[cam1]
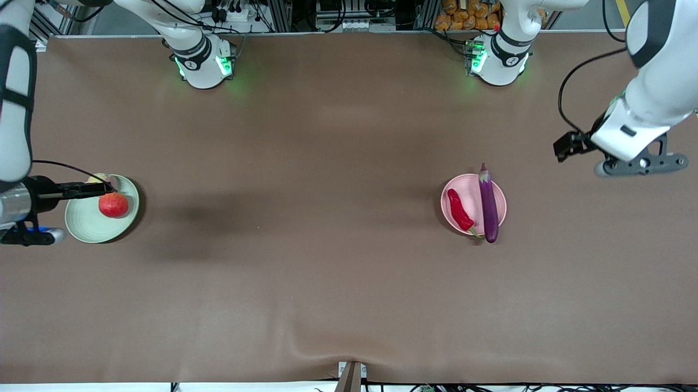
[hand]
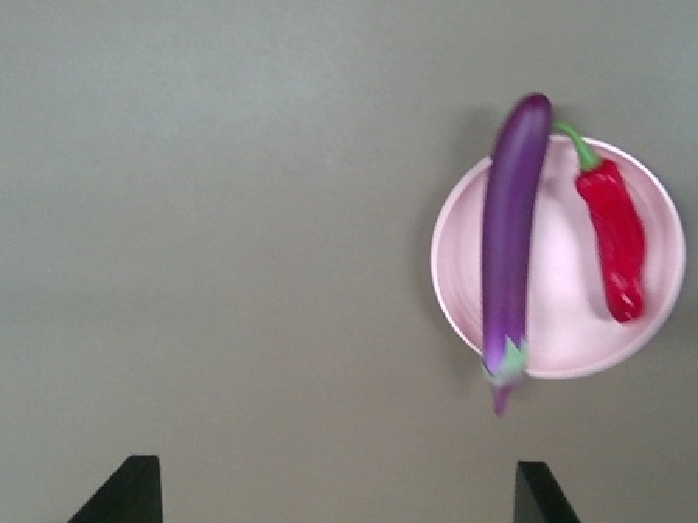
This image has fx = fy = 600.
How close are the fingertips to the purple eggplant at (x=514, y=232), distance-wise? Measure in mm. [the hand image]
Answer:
315 mm
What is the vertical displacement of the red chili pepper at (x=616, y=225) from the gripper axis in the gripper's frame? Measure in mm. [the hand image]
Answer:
69 mm up
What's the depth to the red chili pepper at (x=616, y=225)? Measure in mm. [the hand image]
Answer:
457 mm
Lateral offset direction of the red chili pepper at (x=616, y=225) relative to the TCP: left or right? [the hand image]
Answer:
Right
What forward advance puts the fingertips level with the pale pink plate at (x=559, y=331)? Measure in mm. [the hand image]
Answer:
352 mm
